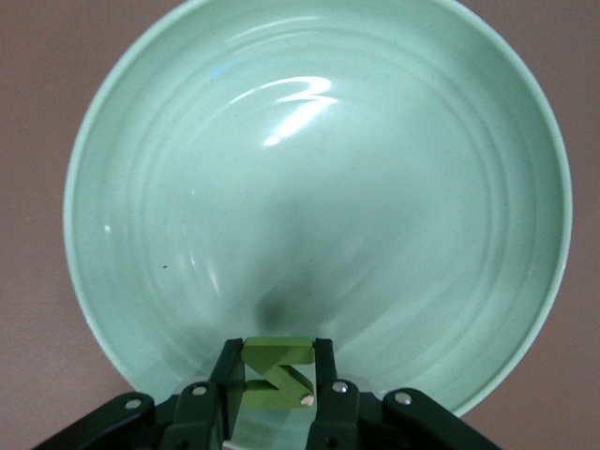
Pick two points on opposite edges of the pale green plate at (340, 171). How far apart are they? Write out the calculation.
Real span ≈ 19.2 cm
Edge pixels: (66, 189), (571, 212)
Apparent span = √((571 − 66)² + (212 − 189)²) = 506 px
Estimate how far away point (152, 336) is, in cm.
16.2
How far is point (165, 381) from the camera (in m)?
0.157
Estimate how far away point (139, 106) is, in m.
0.140
